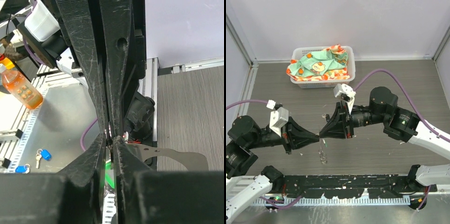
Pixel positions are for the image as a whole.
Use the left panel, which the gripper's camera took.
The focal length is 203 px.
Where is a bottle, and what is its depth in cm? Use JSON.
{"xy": [21, 87], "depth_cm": 73.0}
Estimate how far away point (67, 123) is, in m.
0.706
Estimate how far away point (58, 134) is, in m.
0.693
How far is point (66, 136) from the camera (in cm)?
67.2
